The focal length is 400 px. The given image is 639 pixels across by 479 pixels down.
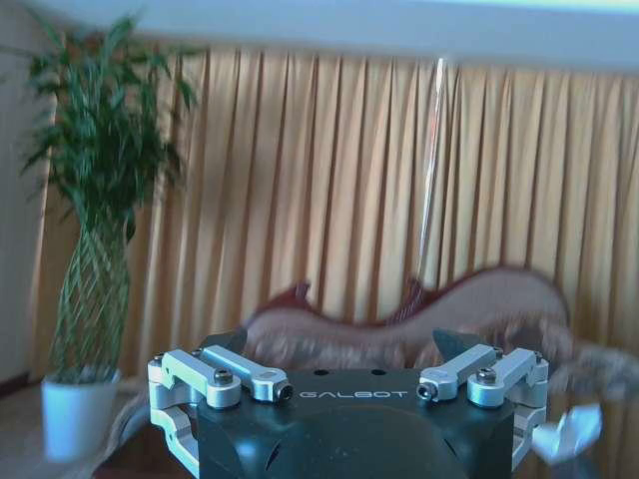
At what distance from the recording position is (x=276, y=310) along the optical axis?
2.023m

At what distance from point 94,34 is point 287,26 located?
1284 mm

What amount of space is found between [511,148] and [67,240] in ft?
9.882

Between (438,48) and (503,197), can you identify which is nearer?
(438,48)

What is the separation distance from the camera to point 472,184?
102.31 inches

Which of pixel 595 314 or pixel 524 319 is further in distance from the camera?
pixel 595 314

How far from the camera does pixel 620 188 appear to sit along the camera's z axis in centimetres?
256.5

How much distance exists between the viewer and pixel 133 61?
200.6 centimetres

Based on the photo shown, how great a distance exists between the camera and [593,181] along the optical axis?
8.468ft

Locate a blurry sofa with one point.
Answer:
(399, 329)

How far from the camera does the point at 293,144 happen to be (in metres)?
2.609

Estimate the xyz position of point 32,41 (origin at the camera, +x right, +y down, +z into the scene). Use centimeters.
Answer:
(-174.4, -123.1, 236.8)

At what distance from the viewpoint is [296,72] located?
8.570ft

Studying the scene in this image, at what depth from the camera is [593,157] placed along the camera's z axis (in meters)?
2.580

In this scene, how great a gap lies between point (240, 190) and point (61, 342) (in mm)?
1324

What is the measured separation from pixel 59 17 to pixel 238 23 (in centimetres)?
108.3

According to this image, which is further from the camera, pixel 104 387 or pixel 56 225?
pixel 56 225

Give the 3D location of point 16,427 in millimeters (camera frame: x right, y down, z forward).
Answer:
(-1604, 967, 2062)
